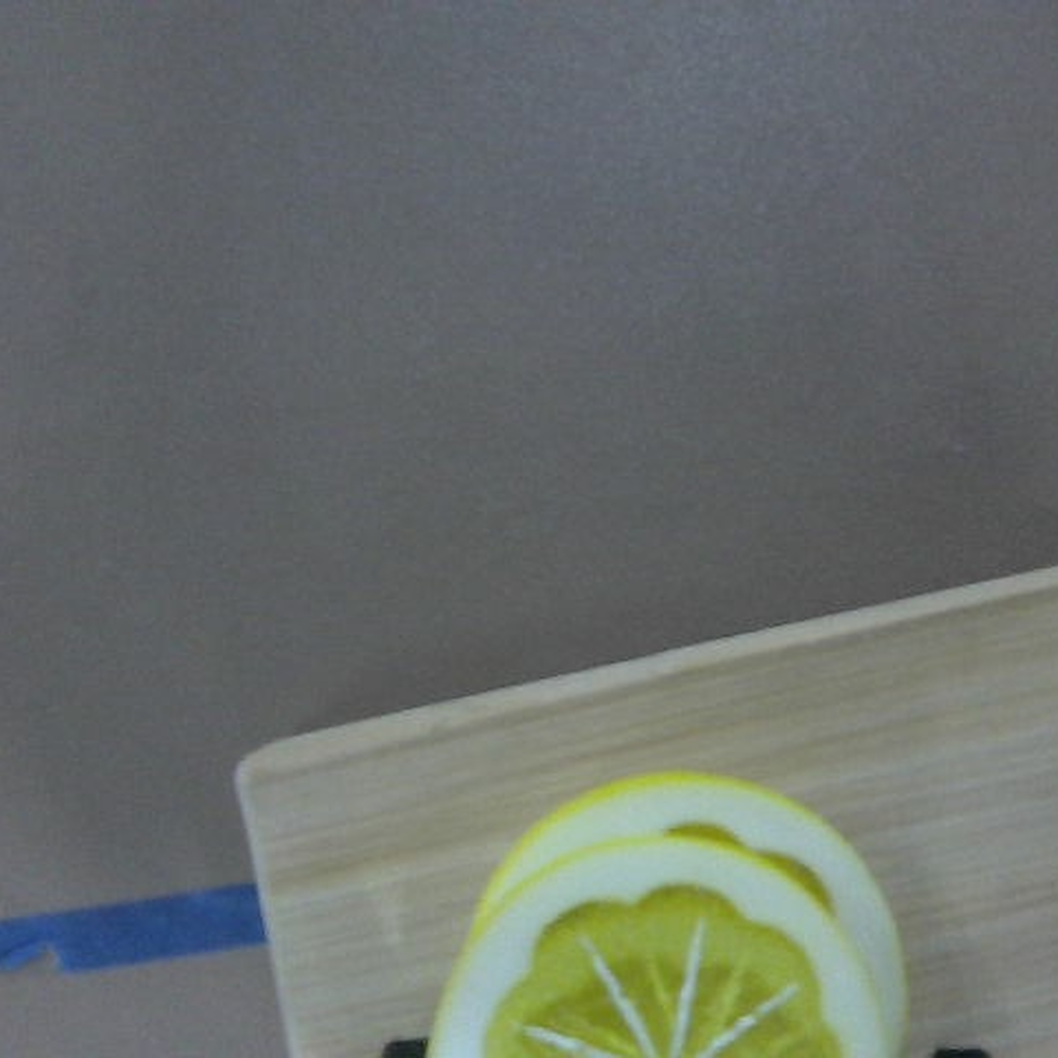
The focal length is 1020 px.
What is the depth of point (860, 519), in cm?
16.4
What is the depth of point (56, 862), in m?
0.168
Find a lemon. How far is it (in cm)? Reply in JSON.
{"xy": [644, 946], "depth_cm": 11.9}
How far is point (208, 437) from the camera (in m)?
0.169
